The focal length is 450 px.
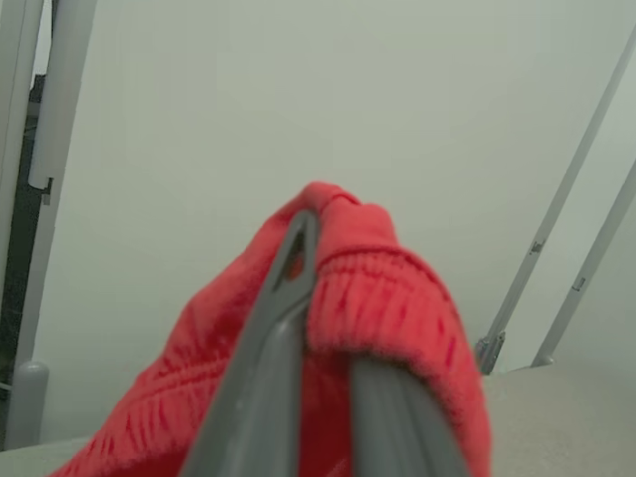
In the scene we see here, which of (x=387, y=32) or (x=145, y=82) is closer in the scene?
(x=145, y=82)

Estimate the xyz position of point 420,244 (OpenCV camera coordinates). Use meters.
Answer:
(0.193, 0.010, 0.834)

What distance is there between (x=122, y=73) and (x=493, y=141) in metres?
0.625

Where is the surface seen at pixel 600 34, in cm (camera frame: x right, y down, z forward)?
(54.6, -39.5, 80.1)

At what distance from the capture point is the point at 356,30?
1.850ft

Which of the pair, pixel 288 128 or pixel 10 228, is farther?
pixel 288 128

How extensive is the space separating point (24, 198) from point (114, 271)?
14.0 cm

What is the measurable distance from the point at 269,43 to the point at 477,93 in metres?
0.380

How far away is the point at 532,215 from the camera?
38.52 inches

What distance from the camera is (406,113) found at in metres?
0.667

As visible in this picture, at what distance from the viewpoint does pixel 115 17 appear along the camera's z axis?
441mm

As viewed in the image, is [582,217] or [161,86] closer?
[161,86]

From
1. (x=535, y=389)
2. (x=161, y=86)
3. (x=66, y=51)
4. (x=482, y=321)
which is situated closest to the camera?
(x=66, y=51)

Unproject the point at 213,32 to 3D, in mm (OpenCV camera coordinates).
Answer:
(-119, -234, 488)

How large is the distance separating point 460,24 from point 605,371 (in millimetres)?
723

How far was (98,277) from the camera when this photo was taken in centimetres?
57.2

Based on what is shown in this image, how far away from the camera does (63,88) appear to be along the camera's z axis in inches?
17.76

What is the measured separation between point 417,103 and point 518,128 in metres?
0.267

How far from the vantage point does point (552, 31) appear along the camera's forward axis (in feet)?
2.414

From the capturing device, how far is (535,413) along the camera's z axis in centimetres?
64.6

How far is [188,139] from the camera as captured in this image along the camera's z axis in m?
0.536

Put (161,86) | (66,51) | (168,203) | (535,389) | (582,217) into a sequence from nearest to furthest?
(66,51) → (161,86) → (168,203) → (535,389) → (582,217)

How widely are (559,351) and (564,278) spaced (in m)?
0.158
